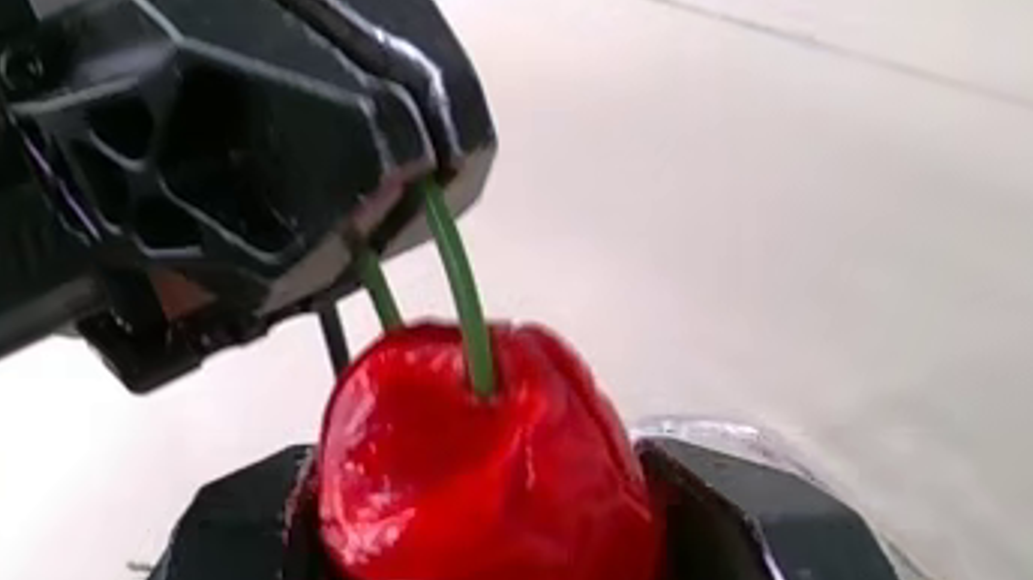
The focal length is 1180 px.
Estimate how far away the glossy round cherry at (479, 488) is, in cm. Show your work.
True span ≈ 2.3 cm
Edges: (326, 565), (619, 419)
Apparent span = √((619 - 326)² + (565 - 419)²) = 327 px
Distance = focal length · true span / apparent span = 1180 · 2.3 / 327 = 8.3 cm
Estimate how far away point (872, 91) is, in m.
0.411
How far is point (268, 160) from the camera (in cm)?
9.6
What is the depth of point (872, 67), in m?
0.421
